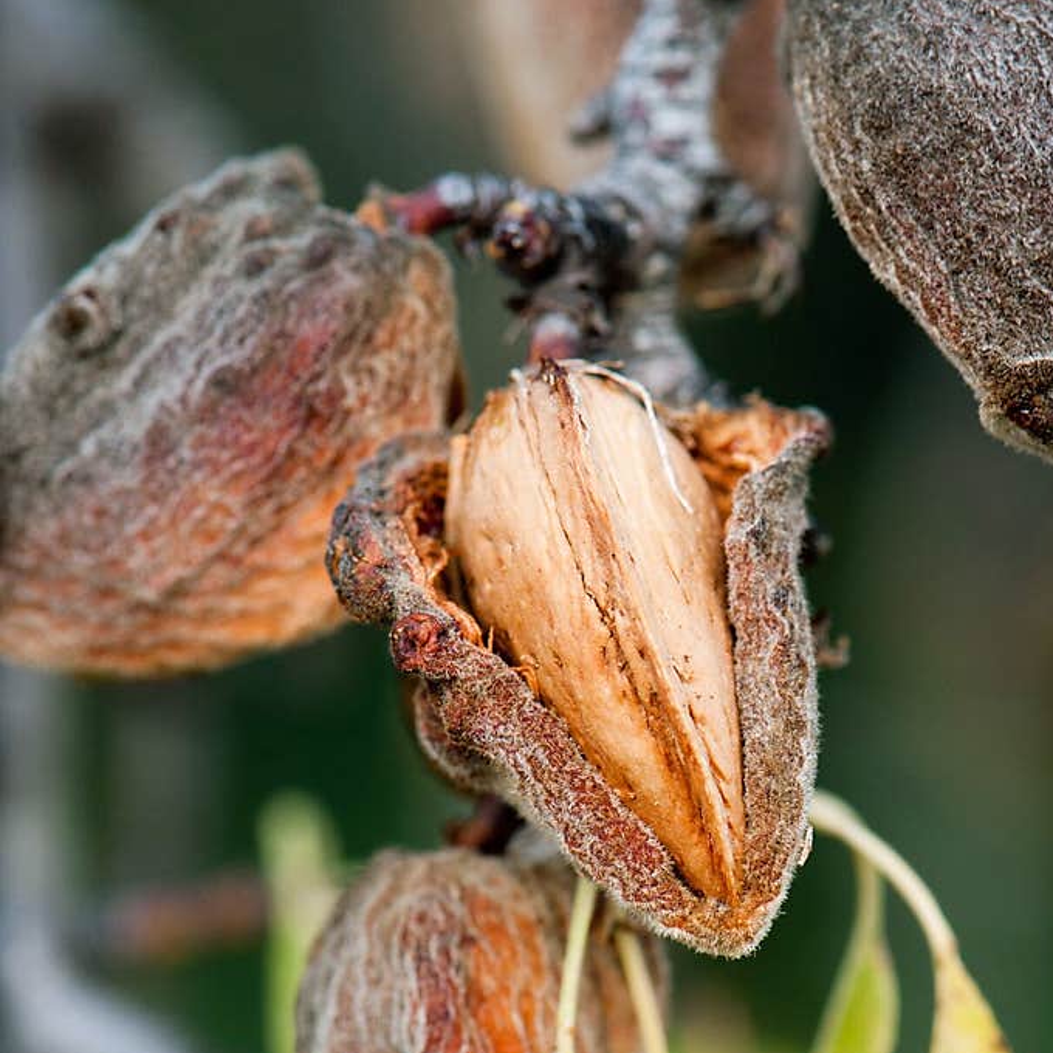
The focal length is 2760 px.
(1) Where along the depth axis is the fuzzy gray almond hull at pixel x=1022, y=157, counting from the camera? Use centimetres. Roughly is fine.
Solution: The depth is 16cm.
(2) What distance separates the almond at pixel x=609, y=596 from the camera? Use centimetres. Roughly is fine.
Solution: It's roughly 16cm from the lens.
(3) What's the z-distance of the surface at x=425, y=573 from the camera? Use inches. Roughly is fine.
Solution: It's about 6in away.
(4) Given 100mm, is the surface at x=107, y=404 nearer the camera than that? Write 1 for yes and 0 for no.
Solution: 0
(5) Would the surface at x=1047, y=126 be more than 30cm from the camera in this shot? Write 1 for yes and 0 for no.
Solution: 0
